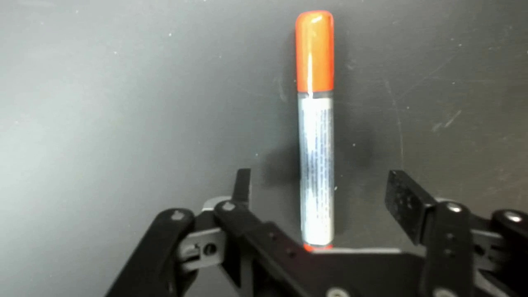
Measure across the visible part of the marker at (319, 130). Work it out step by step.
True size: about 1.8 cm
Opposite edges: (298, 130), (333, 130)
Size in the image = 333 - 298 = 35 px
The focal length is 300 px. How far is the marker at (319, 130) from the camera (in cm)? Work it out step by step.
Distance from the camera = focal length * true size / size in the image = 300 * 1.8 / 35 = 15.4 cm
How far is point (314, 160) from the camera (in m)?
0.158
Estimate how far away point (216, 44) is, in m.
0.158
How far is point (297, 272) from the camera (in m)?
0.077
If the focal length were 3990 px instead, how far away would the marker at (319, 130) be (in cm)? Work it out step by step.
Distance from the camera = focal length * true size / size in the image = 3990 * 1.8 / 35 = 205.2 cm
